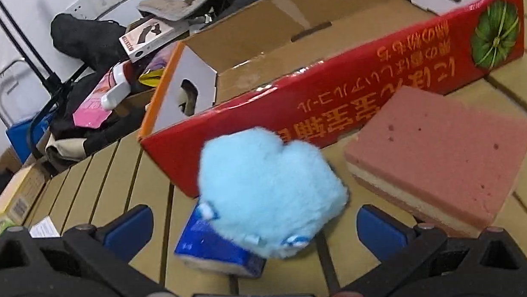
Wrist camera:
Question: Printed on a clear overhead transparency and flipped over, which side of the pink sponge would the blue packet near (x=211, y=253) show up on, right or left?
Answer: Right.

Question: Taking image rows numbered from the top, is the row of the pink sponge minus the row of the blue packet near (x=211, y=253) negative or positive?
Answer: Negative.

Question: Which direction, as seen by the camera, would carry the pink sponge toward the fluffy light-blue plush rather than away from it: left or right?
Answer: Left.

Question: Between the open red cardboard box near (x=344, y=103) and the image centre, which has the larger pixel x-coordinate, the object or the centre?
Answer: The object.

